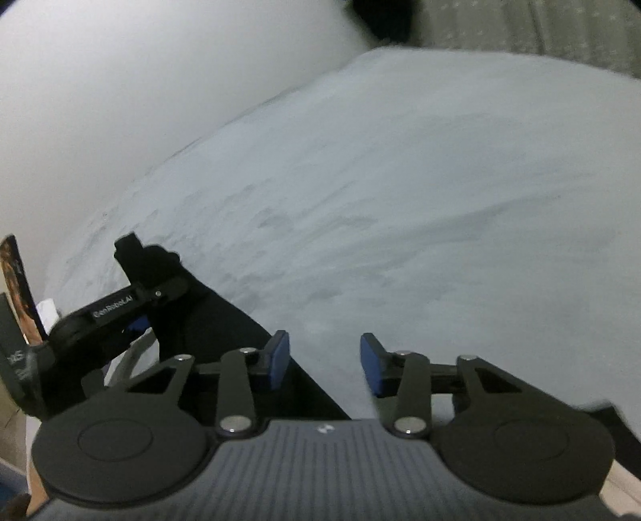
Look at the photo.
The 3D distance between the point at [312, 434] and the point at [565, 267] comes to 198 mm.
The 3D distance between the point at [96, 266] and the point at [84, 210] comes to 1198 mm.
The 3D distance between the point at [434, 174] and the point at [242, 210] comes to 230 mm.
In camera coordinates, the point at [530, 291] has a depth of 156 mm.
From the lens, the point at [312, 434] is about 55 mm away.
The camera is separated from the point at [565, 267] by 155 mm.
